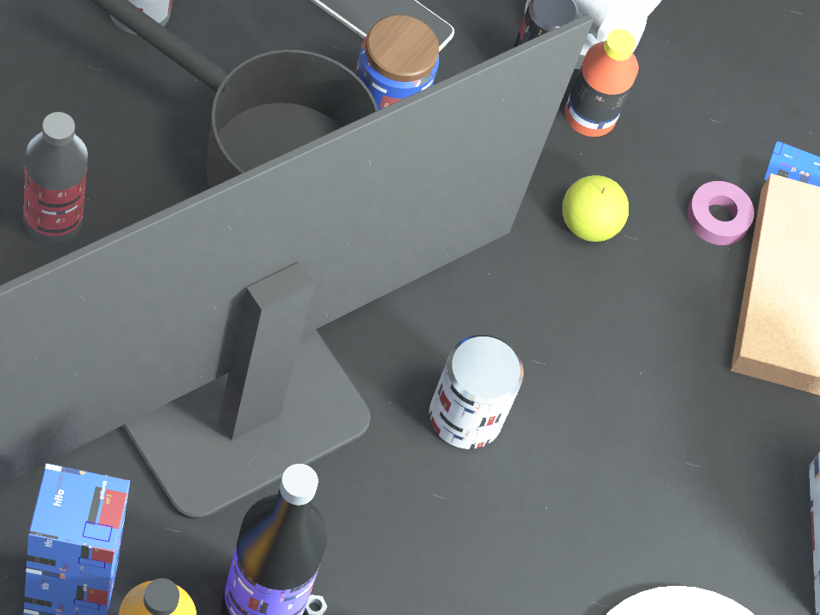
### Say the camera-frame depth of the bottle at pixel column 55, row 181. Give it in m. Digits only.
2.30

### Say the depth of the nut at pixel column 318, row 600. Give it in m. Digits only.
2.27

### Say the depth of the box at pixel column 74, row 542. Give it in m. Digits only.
2.04

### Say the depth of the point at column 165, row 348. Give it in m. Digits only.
2.11

